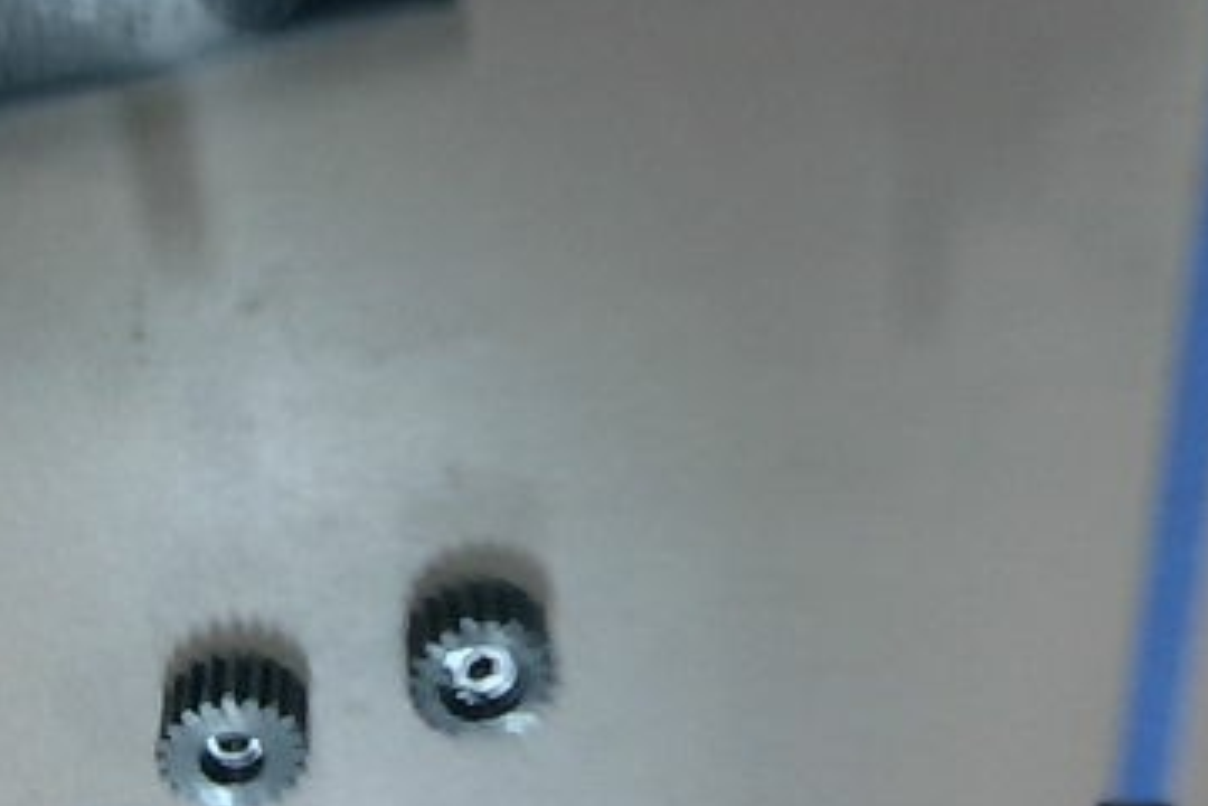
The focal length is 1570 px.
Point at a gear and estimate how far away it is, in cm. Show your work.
Location: (239, 706)
Endpoints: (159, 733), (307, 733)
Size in the image = 307 − 159 = 148 px
True size ≈ 2.1 cm
Depth = focal length × true size / size in the image = 1570 × 2.1 / 148 = 22.3 cm
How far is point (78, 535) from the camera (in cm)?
22.0
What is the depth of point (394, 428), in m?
0.22
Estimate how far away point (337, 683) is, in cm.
23.6
